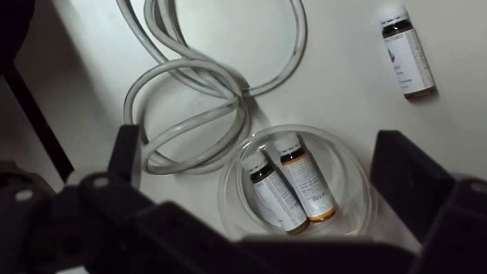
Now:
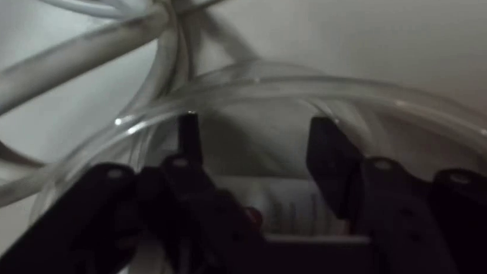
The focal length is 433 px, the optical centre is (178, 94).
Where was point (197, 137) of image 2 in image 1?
on the gripper
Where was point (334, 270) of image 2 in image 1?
on the gripper
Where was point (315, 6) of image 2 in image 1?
[296, 105]
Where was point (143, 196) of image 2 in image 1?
on the gripper
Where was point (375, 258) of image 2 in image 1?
on the gripper
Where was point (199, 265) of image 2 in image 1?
on the gripper
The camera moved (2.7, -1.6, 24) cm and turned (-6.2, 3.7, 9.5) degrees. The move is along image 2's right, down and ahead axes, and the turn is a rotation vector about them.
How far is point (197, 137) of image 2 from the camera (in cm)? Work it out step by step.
Same point in image 1: it moves with the camera, so can't triangulate
Depth by eye ≈ 14.5 cm
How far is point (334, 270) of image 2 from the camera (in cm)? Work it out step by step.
Same point in image 1: it moves with the camera, so can't triangulate
Depth by eye ≈ 8.8 cm
